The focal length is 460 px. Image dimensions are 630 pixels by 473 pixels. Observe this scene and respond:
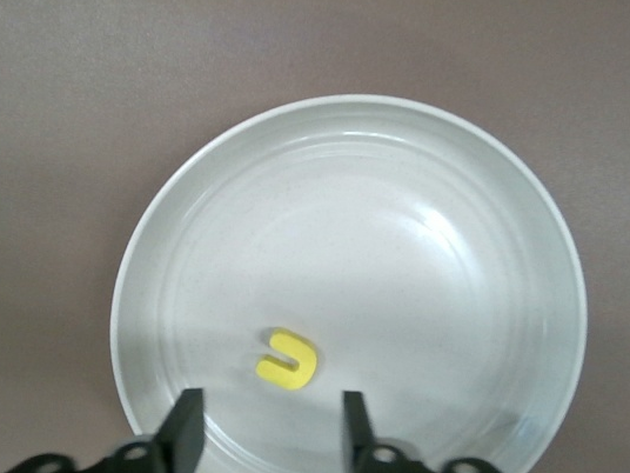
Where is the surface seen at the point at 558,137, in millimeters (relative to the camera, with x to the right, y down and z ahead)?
(111, -45, 209)

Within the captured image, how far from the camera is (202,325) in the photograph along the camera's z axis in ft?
0.66

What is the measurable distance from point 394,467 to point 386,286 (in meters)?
0.10

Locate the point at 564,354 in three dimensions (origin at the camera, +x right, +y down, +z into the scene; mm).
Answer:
(109, 51, 197)

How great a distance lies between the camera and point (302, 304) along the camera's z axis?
0.669 feet

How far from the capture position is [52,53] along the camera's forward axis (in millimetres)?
193

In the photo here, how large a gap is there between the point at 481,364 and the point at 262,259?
112 mm

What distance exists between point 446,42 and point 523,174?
6.8 cm

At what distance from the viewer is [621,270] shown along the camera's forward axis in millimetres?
217

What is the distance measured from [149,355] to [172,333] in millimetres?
13

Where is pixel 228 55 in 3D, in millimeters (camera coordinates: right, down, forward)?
(-37, -78, 197)

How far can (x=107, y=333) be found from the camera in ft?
0.68

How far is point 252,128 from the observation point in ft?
0.57

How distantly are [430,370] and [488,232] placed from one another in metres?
0.07

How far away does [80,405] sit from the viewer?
20.9 centimetres

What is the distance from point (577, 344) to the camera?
0.19 meters

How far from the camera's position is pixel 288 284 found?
202 millimetres

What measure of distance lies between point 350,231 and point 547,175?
3.72 inches
